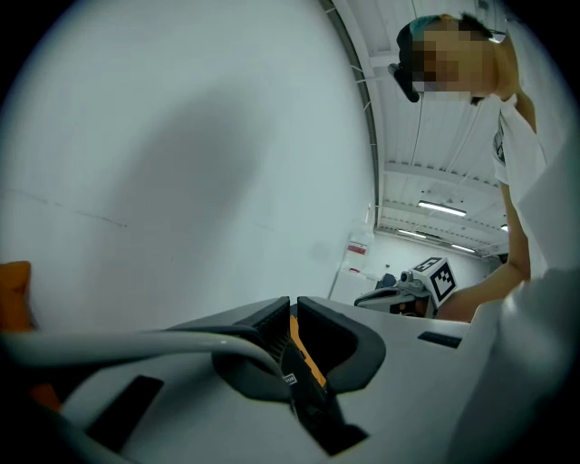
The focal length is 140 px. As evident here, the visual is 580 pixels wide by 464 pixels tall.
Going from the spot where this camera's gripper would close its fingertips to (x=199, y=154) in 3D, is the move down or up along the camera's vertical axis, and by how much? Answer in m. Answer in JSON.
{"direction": "up", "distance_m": 0.221}

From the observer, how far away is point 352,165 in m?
1.078

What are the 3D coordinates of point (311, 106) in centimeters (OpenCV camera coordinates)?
(9.1, -56.3, 48.4)

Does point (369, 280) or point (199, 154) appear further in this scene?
point (369, 280)

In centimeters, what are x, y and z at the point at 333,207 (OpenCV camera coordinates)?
(28.2, -15.9, 88.7)

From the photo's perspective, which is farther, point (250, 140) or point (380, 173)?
point (380, 173)

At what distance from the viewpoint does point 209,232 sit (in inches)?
11.92

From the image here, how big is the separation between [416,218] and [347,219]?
4.249 metres

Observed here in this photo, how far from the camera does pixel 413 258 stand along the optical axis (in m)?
4.563

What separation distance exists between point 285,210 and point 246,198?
0.174 metres

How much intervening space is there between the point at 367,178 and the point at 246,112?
2.053 meters

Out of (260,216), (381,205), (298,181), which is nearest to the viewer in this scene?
(260,216)

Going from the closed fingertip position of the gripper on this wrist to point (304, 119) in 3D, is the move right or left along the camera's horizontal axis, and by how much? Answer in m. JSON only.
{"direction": "right", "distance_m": 0.046}

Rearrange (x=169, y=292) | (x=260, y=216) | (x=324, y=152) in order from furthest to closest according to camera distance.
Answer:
(x=324, y=152) → (x=260, y=216) → (x=169, y=292)

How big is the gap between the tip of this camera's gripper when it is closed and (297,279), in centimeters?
63.2

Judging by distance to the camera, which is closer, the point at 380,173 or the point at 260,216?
the point at 260,216

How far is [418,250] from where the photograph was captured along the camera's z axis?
450.3 cm

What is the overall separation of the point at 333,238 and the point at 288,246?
571 millimetres

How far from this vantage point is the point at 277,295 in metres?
0.590

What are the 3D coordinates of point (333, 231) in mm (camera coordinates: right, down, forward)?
(321, 0, 996)

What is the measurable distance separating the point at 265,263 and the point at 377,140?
2157 millimetres

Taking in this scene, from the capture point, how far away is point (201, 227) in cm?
28.4

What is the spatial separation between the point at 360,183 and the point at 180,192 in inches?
64.95

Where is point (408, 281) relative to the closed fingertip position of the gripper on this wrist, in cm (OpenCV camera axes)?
(22.6, 4.6, 10.5)

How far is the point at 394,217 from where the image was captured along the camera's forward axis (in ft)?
14.104

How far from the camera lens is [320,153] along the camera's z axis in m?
0.623

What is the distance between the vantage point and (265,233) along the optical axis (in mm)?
452
